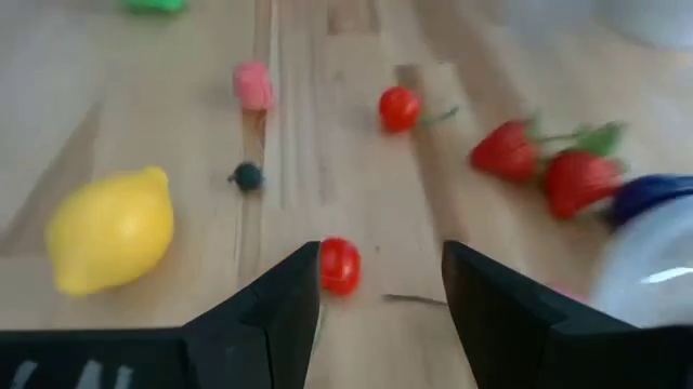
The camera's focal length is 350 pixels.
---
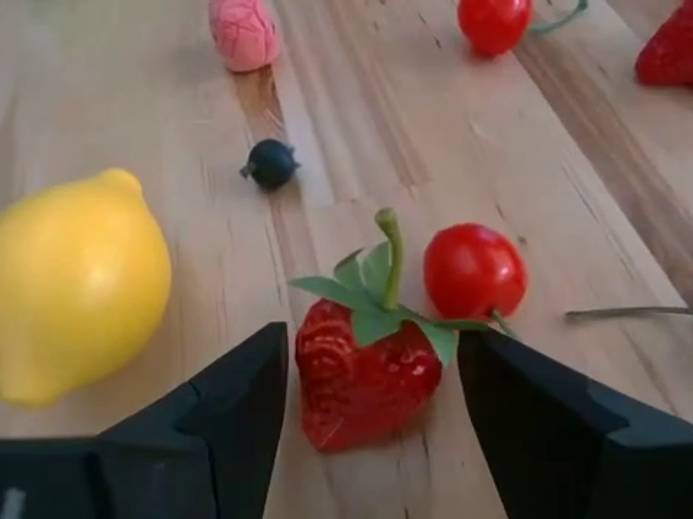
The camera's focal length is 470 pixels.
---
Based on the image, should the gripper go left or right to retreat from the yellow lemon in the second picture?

right

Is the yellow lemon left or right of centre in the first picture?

left

